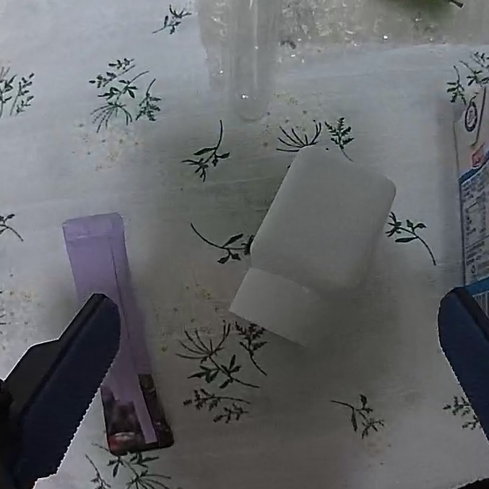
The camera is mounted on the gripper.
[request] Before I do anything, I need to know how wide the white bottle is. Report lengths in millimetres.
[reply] 43 mm.
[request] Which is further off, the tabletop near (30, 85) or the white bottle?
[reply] The tabletop.
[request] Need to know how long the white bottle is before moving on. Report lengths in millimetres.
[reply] 72 mm.
